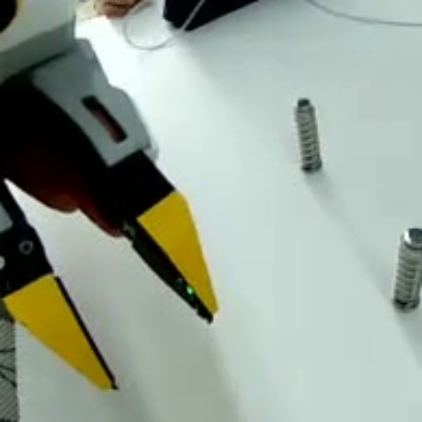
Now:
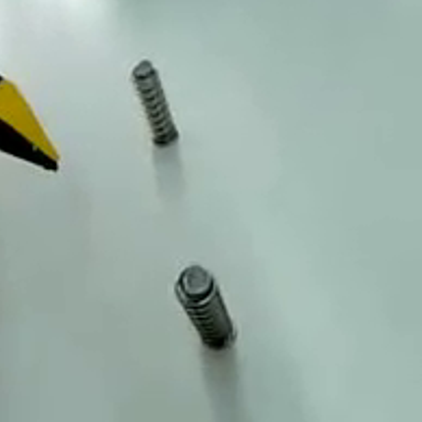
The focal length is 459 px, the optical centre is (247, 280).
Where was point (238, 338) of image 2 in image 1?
[418, 306]
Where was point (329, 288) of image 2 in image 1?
out of view
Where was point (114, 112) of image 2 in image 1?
[251, 151]
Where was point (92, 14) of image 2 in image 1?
[182, 78]
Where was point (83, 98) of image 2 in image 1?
[216, 143]
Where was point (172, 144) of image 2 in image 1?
[316, 172]
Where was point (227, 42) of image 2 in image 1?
[329, 92]
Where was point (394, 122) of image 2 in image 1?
out of view
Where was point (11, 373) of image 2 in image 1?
[215, 366]
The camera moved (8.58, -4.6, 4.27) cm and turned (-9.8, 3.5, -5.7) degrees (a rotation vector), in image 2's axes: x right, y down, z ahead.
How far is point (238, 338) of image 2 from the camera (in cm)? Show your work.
In image 1: (418, 306)
Lens distortion: too large to triangulate
Depth by eye ~ 21.0 cm
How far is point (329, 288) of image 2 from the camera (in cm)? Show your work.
In image 1: out of view, so can't triangulate
Depth by eye ~ 21.7 cm
